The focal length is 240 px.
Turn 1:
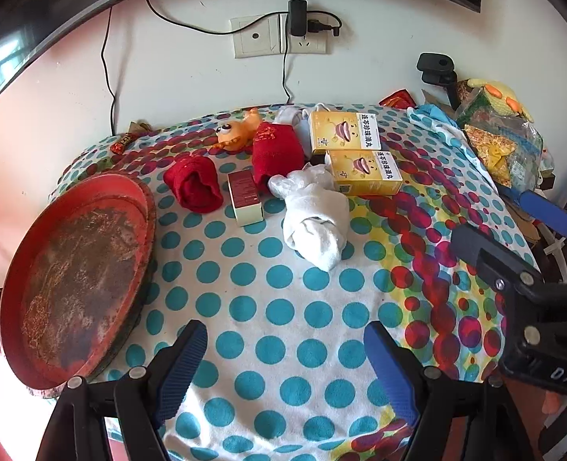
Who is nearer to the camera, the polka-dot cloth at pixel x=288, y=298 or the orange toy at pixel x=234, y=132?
the polka-dot cloth
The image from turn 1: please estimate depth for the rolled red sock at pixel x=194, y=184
24.0 cm
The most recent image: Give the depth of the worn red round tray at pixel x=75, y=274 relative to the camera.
22.4 cm
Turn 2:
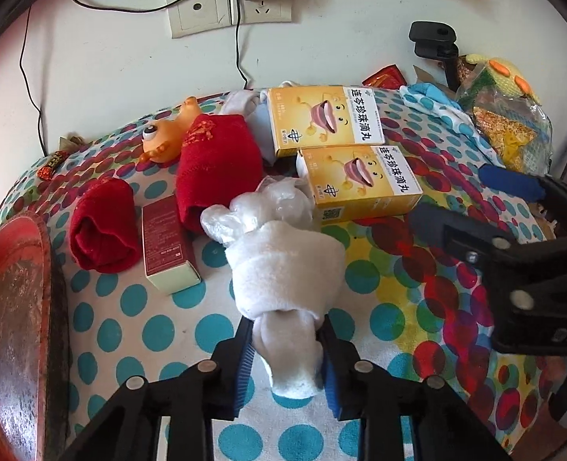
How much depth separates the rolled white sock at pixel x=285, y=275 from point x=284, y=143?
6.0 cm
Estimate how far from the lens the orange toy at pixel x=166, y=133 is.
19.7 cm
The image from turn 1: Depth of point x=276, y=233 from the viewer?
24.9 cm
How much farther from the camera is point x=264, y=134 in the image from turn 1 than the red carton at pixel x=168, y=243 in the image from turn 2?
14.8 cm
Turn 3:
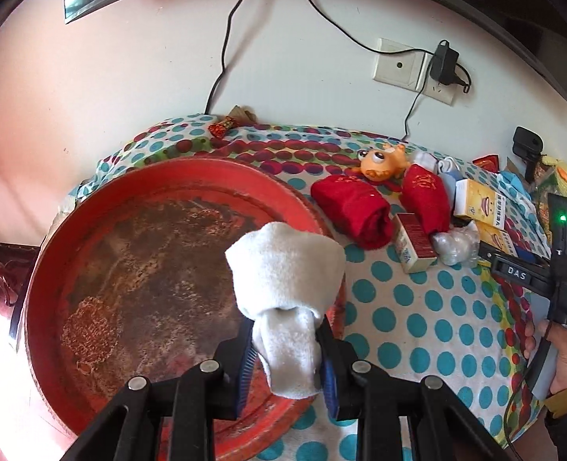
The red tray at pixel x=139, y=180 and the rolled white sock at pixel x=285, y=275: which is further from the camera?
the red tray
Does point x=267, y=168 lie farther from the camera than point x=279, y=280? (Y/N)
Y
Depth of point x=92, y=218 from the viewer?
23.8 cm
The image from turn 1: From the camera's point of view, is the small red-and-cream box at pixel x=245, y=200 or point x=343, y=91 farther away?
point x=343, y=91
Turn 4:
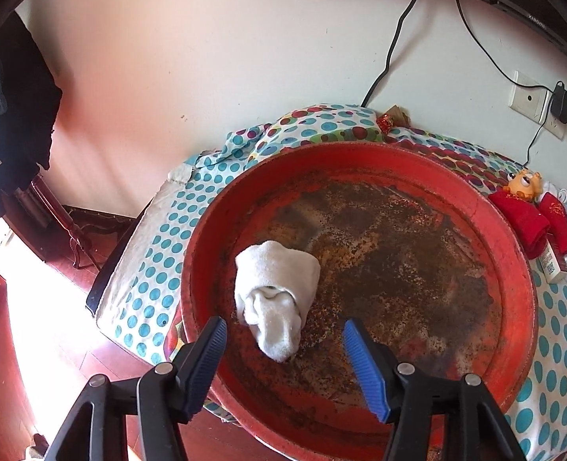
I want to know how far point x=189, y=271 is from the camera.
16.9 cm
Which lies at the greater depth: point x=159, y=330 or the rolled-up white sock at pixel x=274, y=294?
point x=159, y=330
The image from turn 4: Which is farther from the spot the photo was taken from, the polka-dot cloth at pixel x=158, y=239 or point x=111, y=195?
point x=111, y=195
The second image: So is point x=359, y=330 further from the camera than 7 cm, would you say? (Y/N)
Y
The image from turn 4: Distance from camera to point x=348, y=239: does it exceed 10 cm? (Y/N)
Y
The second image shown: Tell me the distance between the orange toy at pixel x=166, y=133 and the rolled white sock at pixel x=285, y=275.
18.4 cm
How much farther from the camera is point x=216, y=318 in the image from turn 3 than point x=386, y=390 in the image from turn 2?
13.0 cm
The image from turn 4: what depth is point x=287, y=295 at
15.0 cm
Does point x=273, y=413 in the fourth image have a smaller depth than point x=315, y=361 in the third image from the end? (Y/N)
N
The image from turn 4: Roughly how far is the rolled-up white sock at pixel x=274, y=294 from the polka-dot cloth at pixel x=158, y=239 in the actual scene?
40.2 cm
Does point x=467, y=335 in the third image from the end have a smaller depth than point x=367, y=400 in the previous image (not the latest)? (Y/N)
N
